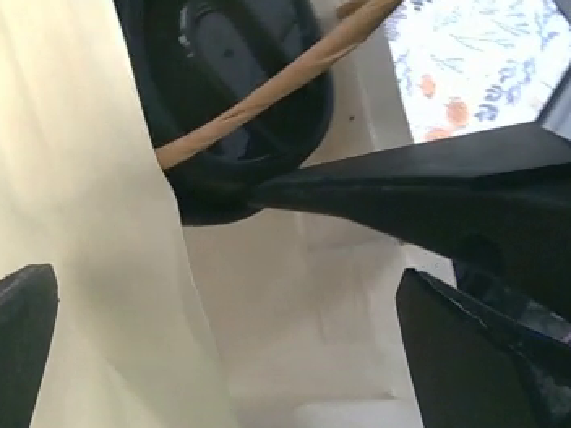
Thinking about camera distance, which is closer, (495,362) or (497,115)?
(495,362)

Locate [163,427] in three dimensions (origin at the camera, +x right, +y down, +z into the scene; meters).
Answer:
(-0.029, 0.051, 0.150)

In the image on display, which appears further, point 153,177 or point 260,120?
point 260,120

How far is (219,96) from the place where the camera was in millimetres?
157

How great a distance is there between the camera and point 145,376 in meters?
0.150

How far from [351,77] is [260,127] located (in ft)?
0.180

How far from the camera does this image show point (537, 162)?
0.110 meters

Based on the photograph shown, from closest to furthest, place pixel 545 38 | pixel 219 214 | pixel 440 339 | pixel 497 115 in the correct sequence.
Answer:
pixel 440 339 < pixel 219 214 < pixel 497 115 < pixel 545 38

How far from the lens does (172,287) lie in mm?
139

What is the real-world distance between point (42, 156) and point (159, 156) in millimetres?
30

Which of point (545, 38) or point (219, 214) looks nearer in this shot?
point (219, 214)

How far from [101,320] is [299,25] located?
0.322ft

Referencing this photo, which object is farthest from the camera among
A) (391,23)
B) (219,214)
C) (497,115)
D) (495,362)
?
(497,115)

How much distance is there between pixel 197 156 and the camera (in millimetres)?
152

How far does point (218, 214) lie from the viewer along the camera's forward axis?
0.167m

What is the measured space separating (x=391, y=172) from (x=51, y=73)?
78 millimetres

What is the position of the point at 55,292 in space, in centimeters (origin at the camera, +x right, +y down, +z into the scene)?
(-5.4, 1.9, 14.7)

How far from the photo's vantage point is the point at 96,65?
133 millimetres

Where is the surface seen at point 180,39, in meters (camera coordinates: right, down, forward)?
(-0.025, -0.042, 0.151)

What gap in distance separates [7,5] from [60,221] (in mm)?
52

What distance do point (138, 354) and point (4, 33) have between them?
0.269 feet

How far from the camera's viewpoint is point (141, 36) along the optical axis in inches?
5.60

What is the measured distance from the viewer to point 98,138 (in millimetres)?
137
